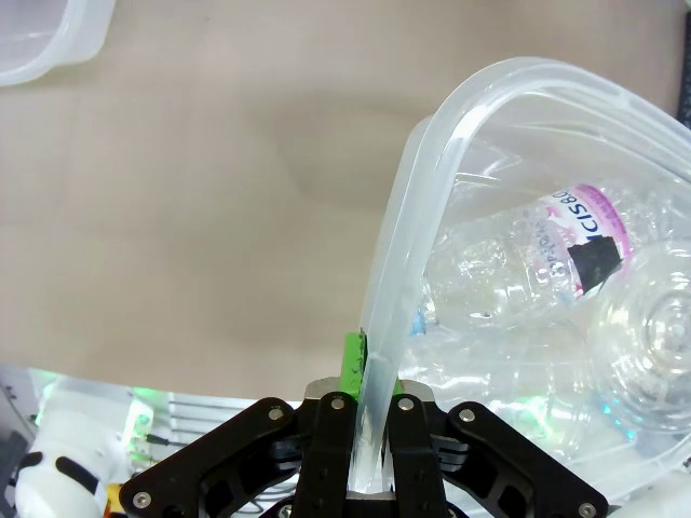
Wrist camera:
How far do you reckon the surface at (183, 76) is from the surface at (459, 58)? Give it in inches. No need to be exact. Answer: As the crow flies, the surface at (183, 76) to the surface at (459, 58) is 9 in.
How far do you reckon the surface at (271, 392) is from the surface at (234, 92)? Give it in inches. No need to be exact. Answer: As the crow flies, the surface at (271, 392) to the surface at (234, 92) is 11 in.
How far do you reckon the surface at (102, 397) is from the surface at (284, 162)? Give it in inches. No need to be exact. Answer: As the crow flies, the surface at (102, 397) to the surface at (284, 162) is 16 in.
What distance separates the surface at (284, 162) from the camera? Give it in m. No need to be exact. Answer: The surface at (284, 162) has a depth from the camera of 0.30 m.
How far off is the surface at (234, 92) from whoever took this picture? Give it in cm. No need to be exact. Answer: The surface at (234, 92) is at a depth of 27 cm.
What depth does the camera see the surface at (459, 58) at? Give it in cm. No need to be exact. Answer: The camera sees the surface at (459, 58) at a depth of 29 cm.
